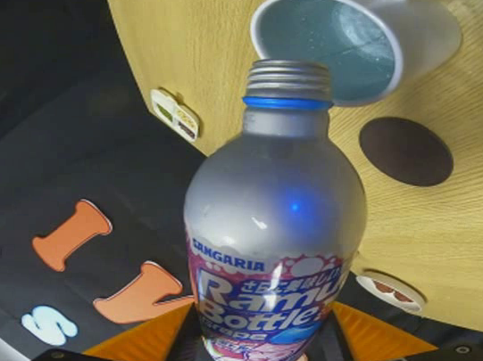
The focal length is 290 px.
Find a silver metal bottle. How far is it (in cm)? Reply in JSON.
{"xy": [274, 230], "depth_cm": 7.7}
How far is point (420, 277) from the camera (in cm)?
35.2
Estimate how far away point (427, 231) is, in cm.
26.7
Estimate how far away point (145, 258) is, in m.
0.64
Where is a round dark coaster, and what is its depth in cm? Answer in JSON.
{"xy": [405, 151], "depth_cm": 20.9}
